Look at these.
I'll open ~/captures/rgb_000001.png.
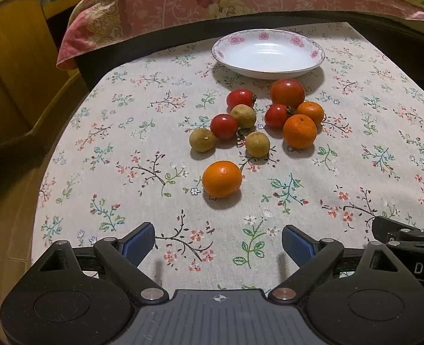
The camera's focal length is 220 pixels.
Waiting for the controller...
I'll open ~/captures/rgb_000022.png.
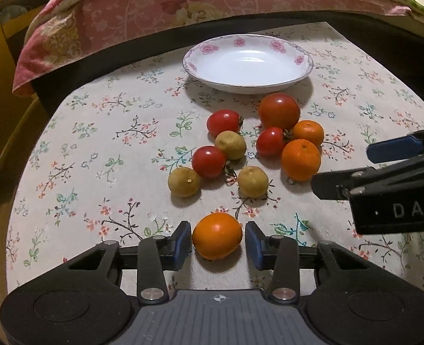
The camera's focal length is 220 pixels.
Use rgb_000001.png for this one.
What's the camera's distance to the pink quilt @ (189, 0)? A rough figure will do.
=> 345 mm.
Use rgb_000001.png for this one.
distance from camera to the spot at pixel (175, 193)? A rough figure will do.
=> 211 mm.
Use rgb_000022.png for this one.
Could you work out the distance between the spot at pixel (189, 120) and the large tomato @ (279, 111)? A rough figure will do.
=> 103 mm.
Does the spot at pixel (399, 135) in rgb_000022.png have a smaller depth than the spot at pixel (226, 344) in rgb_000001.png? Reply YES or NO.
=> NO.
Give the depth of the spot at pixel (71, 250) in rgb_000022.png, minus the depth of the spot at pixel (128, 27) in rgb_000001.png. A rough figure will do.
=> -211 mm.
